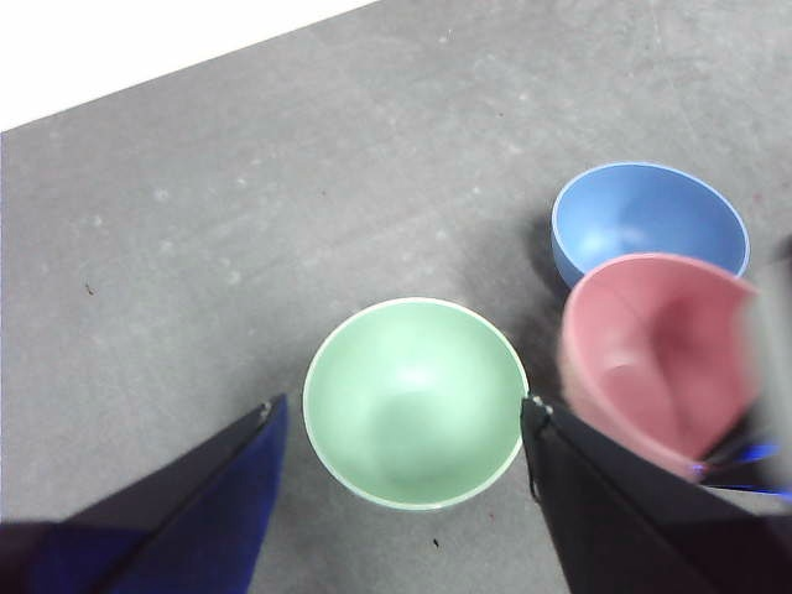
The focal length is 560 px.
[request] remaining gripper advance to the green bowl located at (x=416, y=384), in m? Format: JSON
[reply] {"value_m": 0.278}
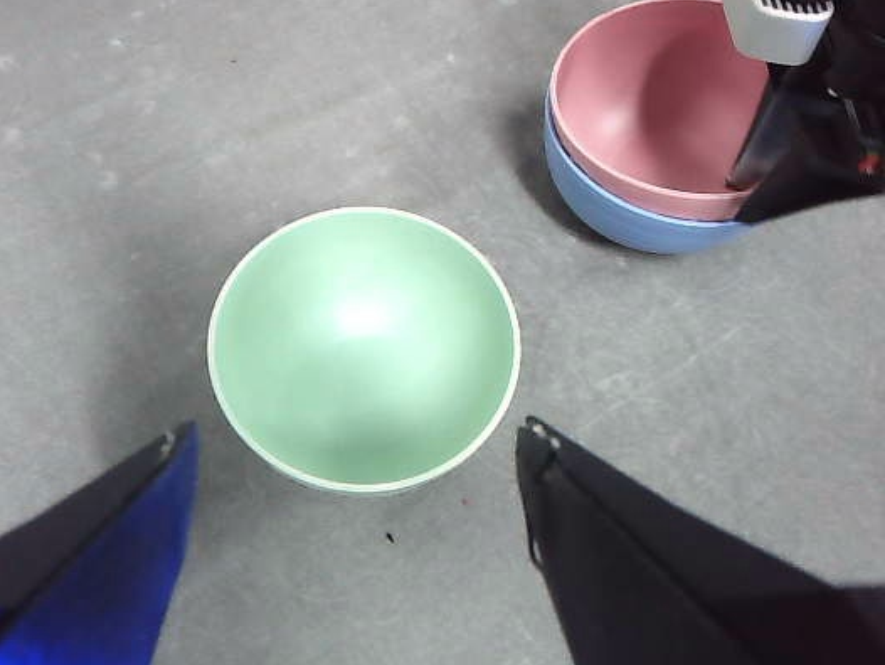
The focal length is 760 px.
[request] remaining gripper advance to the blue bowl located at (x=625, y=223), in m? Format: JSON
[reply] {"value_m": 0.290}
